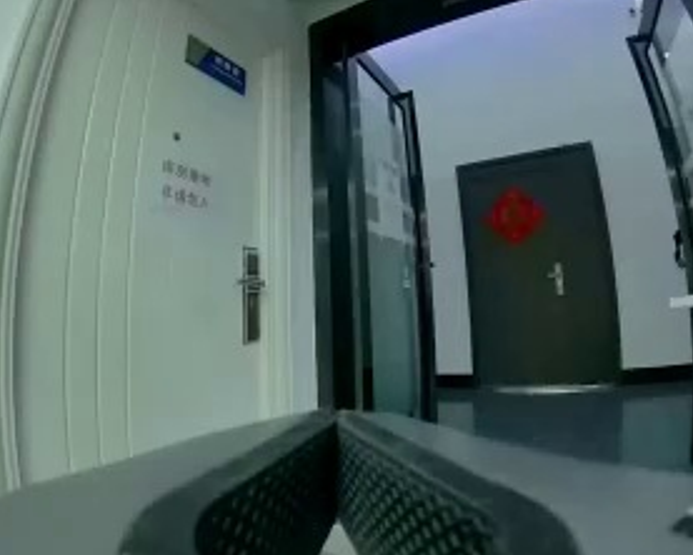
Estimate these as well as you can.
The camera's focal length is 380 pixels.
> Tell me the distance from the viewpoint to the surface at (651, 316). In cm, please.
307.9
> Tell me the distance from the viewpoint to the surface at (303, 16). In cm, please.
169.2
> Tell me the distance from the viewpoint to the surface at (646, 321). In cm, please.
309.8
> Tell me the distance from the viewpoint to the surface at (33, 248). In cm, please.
69.0
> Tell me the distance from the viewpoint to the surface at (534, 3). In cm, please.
342.6
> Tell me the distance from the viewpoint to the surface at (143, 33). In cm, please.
91.7
